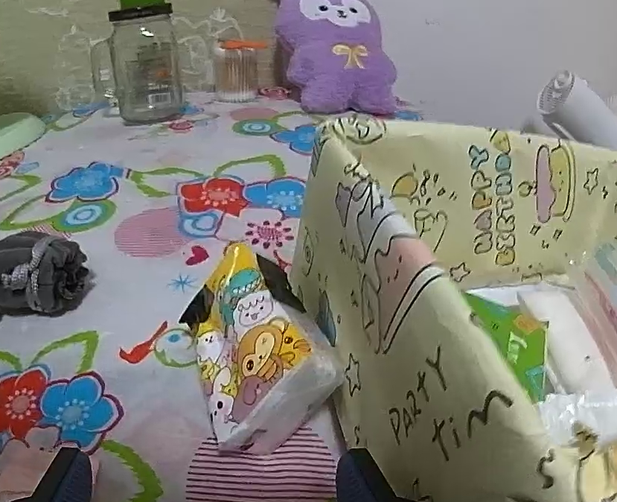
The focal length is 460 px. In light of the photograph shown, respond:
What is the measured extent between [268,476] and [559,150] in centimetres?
20.1

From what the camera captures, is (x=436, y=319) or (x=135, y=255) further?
(x=135, y=255)

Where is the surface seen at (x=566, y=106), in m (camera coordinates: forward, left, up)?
(0.584, -0.390, 0.228)

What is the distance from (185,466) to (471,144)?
0.176m

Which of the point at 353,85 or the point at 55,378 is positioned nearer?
the point at 55,378

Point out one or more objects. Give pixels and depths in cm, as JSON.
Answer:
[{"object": "yellow cartoon-animal tissue pack", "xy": [254, 366], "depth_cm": 14.6}]

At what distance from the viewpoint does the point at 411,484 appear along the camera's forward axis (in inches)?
3.84

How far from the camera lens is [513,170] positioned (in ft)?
0.656

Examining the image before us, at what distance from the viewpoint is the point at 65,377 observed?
0.182 metres

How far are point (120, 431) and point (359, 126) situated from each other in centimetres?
15.3

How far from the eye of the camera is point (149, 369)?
0.191 m

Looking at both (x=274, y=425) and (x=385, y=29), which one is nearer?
(x=274, y=425)

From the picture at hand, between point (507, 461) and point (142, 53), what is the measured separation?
49.6cm

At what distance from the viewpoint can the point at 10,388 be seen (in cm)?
17.2

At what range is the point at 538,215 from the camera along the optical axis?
21.5cm

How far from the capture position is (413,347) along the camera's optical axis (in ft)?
0.319

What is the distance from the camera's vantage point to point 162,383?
0.608ft

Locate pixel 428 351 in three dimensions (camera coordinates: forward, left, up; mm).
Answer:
(90, -25, -19)
